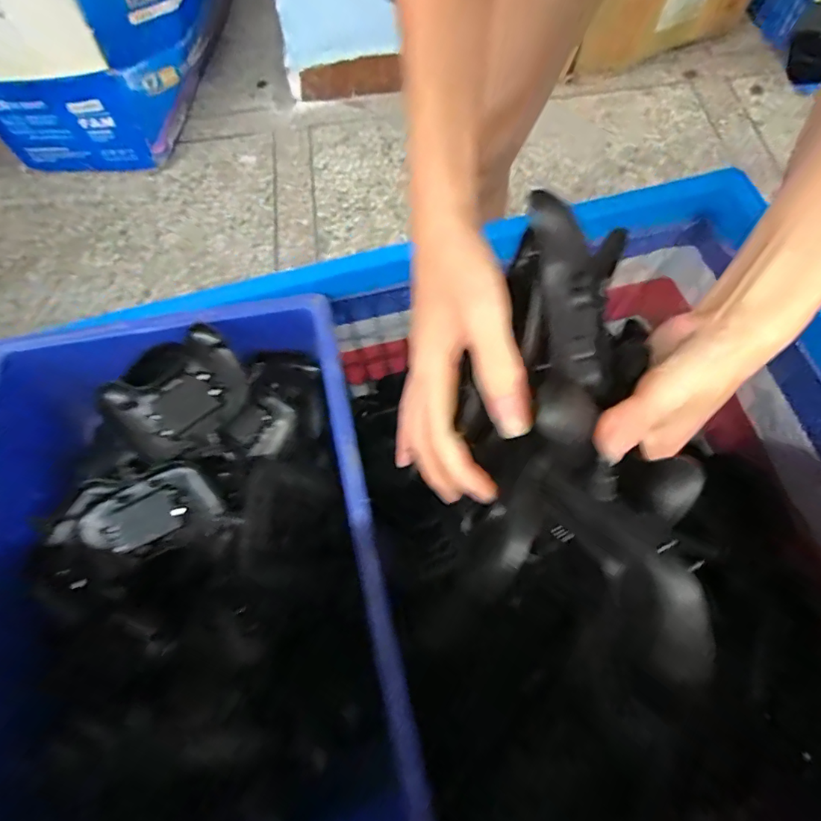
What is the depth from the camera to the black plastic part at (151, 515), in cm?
40.5
